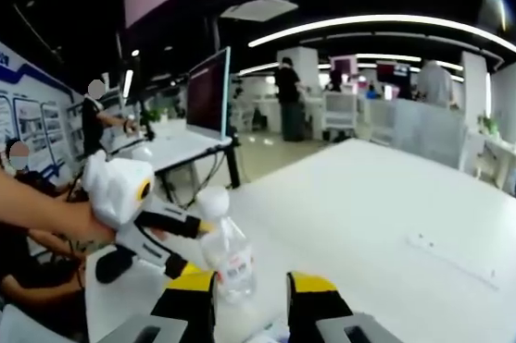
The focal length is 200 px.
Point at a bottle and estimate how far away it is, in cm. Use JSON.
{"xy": [226, 247], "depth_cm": 20.1}
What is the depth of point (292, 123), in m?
3.41
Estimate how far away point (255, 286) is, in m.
0.27
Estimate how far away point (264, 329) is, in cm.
20.6
